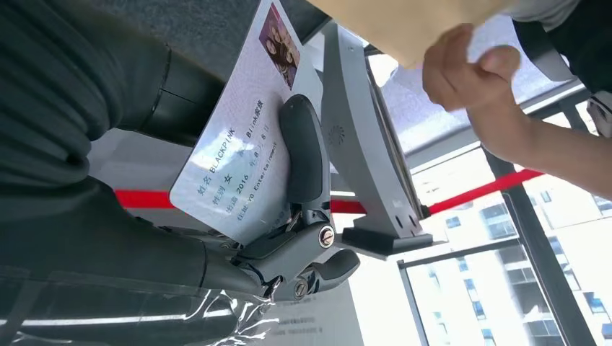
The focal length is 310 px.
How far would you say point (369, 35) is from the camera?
17.49 inches

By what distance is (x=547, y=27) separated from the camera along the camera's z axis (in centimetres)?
73.8

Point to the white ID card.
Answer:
[238, 143]

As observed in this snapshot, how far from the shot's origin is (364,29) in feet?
1.412

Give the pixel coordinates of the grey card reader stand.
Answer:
(364, 151)

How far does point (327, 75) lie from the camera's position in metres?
1.349
